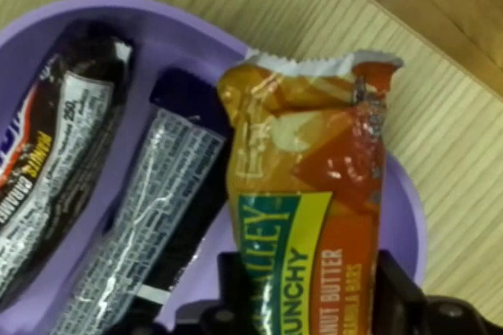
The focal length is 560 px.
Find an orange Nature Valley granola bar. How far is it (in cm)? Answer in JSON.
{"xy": [306, 106], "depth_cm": 14.0}
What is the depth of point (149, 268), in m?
0.215
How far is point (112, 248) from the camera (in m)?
0.212
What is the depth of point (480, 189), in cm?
22.3
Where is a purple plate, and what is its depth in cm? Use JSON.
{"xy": [177, 42], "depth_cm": 19.8}
